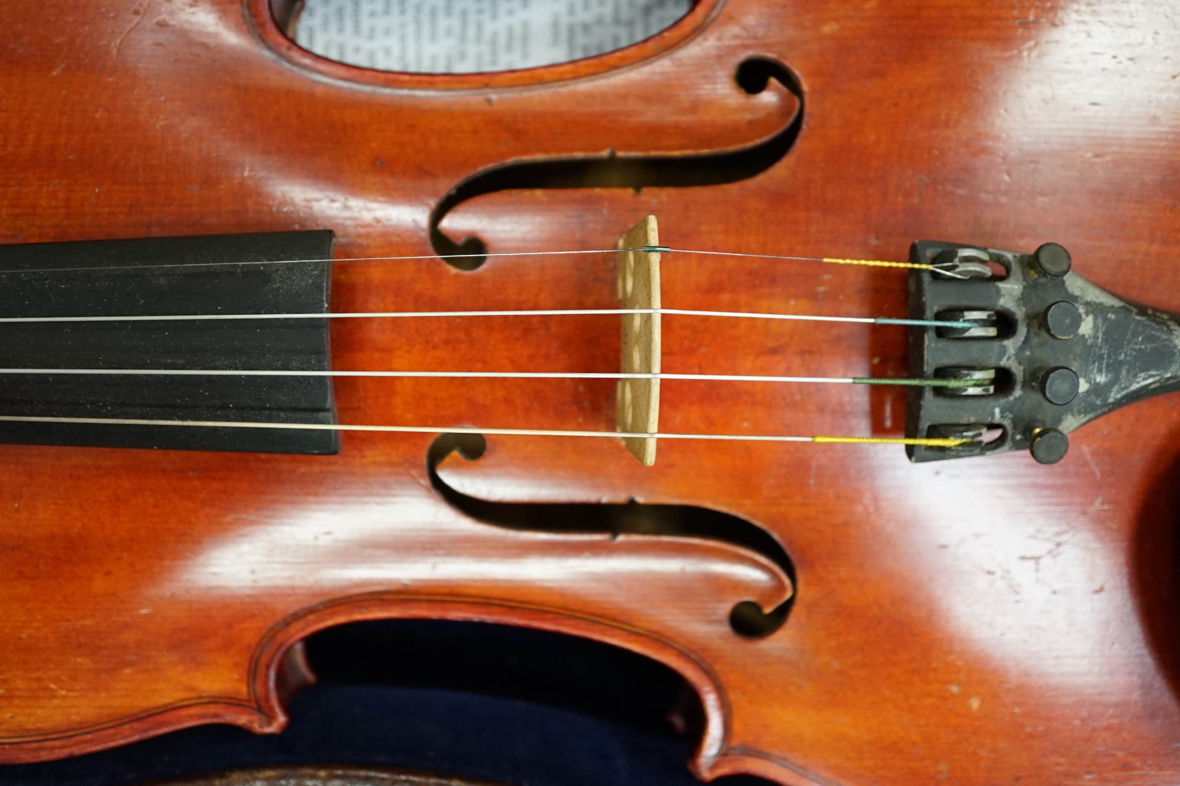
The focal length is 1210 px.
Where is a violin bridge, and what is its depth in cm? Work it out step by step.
Location: (638, 341)
Opposite edges: (641, 461), (648, 216)
Size in the image = √((648 − 641)² + (461 − 216)²) = 245 px
Real size ≈ 4.1 cm
Depth = focal length × real size ÷ size in the image = 1210 × 4.1 ÷ 245 = 20.2 cm
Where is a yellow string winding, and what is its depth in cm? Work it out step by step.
Location: (878, 263)
Opposite edges: (822, 259), (934, 267)
Size in the image = √((934 − 822)² + (267 − 259)²) = 112 px
Real size ≈ 1.9 cm
Depth = focal length × real size ÷ size in the image = 1210 × 1.9 ÷ 112 = 20.5 cm
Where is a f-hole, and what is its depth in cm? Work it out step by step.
Location: (628, 168)
Opposite edges: (429, 227), (801, 111)
Size in the image = √((801 − 429)² + (227 − 111)²) = 390 px
Real size ≈ 7.3 cm
Depth = focal length × real size ÷ size in the image = 1210 × 7.3 ÷ 390 = 22.6 cm
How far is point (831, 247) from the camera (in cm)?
21.6
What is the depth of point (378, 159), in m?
0.223
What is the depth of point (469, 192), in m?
0.229
